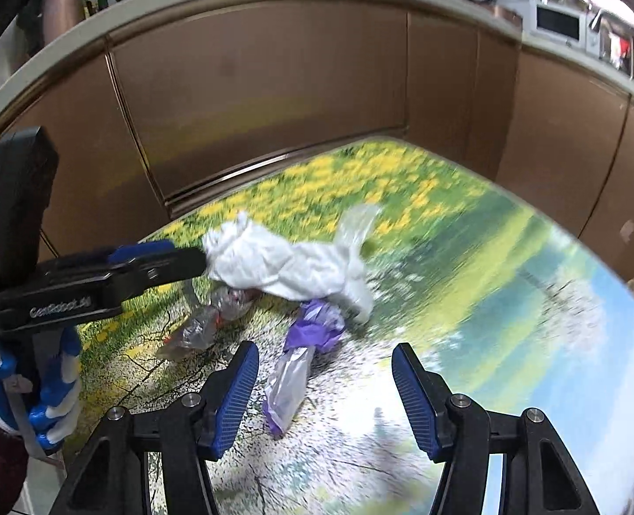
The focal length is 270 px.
I want to know how far the spot at pixel (344, 104) is from the camera.
(1) 4707 millimetres
(2) 1030 millimetres
(3) 2202 millimetres
(4) 482 millimetres
4
Please report the distance between the lens and the spot at pixel (385, 346).
(1) 88 millimetres
(2) 176 millimetres
2
Is the spot at pixel (532, 398) farther from the camera than the spot at pixel (452, 246)?
(1) No
(2) Yes
1
What's the camera's distance to the spot at pixel (134, 302)?
(1) 231 millimetres
(2) 497 millimetres
1
Let me know the depth of the spot at pixel (525, 303).
(1) 181 millimetres
(2) 83 millimetres
1
Along the viewing direction, how far away is the spot at pixel (474, 161)?
(1) 573 millimetres
(2) 807 millimetres
(3) 407 millimetres
2
